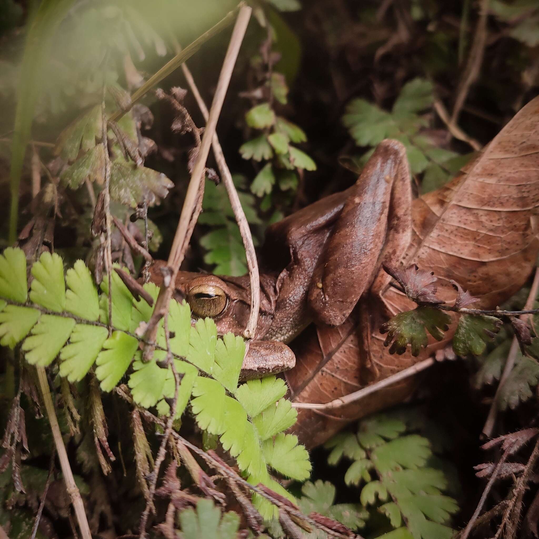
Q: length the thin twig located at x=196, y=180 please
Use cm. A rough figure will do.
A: 6
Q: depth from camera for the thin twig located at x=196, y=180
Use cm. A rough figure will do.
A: 9
